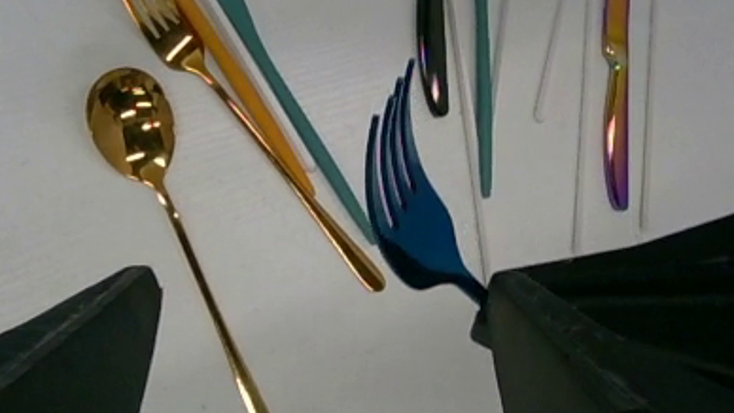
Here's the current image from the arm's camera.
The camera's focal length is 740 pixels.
If the two objects switched spots, which would shift right in the camera's view, the gold utensil near column 127, row 112 or the blue fork near column 415, row 228? Answer: the gold utensil
In a camera coordinate system whose z axis points into the scene, would the gold handle near column 258, row 412 sit at a lower z than the blue fork near column 415, row 228? Answer: no
If your gaze crosses the photo side to side and lands on the blue fork near column 415, row 228 earlier than the gold handle near column 258, row 412, which edge is it heading toward, right or left? Answer: left
Counting the gold handle near column 258, row 412 and the gold utensil near column 127, row 112, how many lie further right in the image than the gold utensil near column 127, row 112: one or none? Answer: one
When rendering a z-buffer whose values increase with distance from the camera, which has the smaller value, the blue fork near column 415, row 228 or the gold utensil near column 127, row 112? Answer: the blue fork
